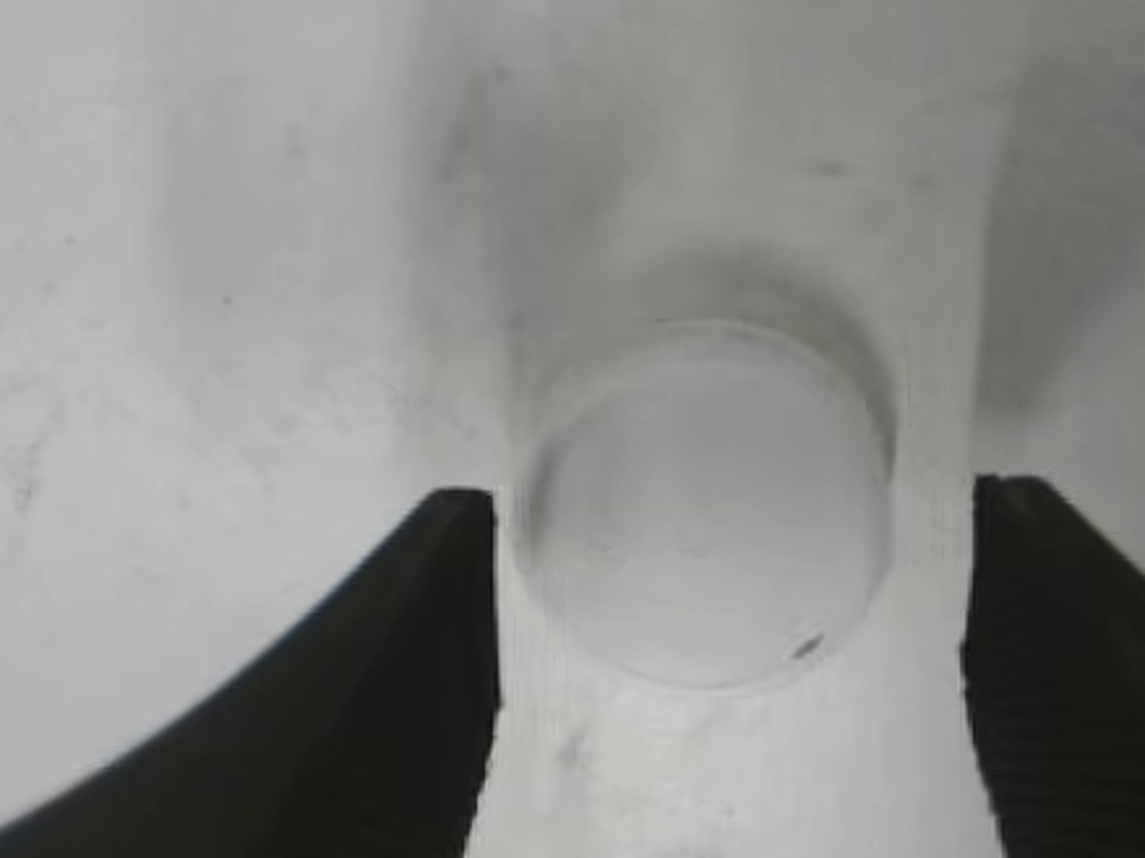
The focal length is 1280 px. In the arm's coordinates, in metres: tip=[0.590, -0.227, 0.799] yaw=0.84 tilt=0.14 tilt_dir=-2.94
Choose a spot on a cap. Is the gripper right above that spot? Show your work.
Cap: at (702, 502)
Where the gripper would land: (741, 537)
Error right in the picture ≈ -0.003 m
Error up in the picture ≈ 0.004 m
Picture right, in the arm's axes = (cos(yaw), sin(yaw)) = (cos(0.84), sin(0.84)) = (0.667, 0.745)
Picture up, in the arm's axes = (-sin(yaw), cos(yaw)) = (-0.745, 0.667)
Move = error right × picture right + error up × picture up = -0.003 × (0.667, 0.745) + 0.004 × (-0.745, 0.667) = (-0.005, 0.000) m
New position = tip + move = (0.590, -0.227) + (-0.005, 0.000) = (0.585, -0.227) m
Distance to move = √((-0.005)² + 0.000²) = 0.005 m
Lined up (within 0.02 m)? 0.005 < 0.02, so yes
